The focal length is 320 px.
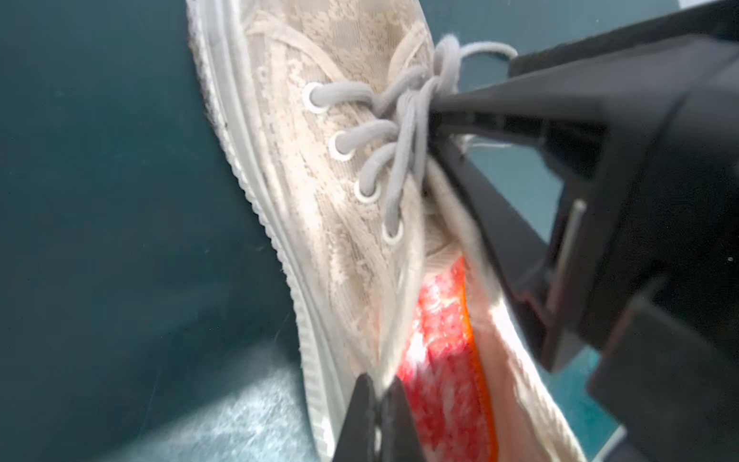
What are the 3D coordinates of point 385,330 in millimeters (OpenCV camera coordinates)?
(5, 28, 99)

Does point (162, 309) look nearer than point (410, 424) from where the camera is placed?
No

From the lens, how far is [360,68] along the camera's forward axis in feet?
0.436

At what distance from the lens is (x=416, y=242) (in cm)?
10.4

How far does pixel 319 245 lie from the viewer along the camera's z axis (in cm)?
11.2

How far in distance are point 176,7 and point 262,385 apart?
14.7 centimetres

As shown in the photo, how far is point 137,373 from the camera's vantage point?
0.117m

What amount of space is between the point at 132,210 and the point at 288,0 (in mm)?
94

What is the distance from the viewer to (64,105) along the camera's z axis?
11.1 centimetres

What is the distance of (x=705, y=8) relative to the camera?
0.262 feet

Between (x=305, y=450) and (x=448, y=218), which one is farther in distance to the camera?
(x=305, y=450)

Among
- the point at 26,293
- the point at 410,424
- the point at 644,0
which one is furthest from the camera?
the point at 644,0

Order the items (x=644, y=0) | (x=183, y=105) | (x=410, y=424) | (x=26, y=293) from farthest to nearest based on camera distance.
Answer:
1. (x=644, y=0)
2. (x=183, y=105)
3. (x=26, y=293)
4. (x=410, y=424)

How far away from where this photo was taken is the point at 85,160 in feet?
0.369

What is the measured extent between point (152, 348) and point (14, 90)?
9.1cm

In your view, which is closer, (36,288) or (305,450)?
(36,288)

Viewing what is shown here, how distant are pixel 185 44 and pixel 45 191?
0.069 meters

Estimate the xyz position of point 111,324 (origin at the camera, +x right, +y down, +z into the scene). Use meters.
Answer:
(-0.089, 0.030, 0.114)

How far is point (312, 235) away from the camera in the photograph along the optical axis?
4.45 inches

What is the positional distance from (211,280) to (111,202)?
0.138ft

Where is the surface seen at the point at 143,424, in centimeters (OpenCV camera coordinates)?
(-7.9, 6.3, 11.7)

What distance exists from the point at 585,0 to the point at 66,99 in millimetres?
358

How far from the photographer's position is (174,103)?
125 mm
